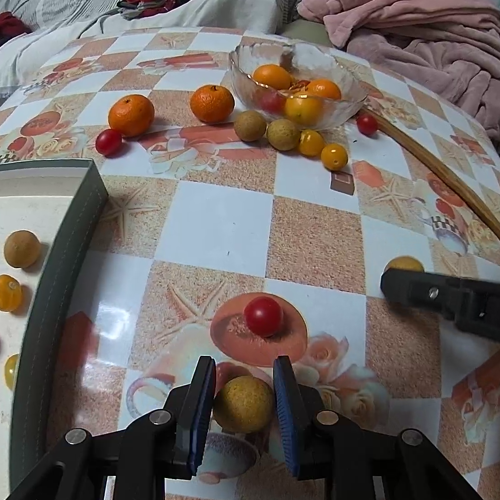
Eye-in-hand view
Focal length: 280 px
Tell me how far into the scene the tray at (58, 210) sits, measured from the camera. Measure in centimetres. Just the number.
16.0

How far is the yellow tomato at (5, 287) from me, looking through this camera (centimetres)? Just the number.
11.8

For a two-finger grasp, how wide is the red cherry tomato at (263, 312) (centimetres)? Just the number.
1.9

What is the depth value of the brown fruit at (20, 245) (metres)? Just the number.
0.126

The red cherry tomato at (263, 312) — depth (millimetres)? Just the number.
139

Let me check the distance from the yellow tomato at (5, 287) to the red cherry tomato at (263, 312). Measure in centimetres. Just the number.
14.9

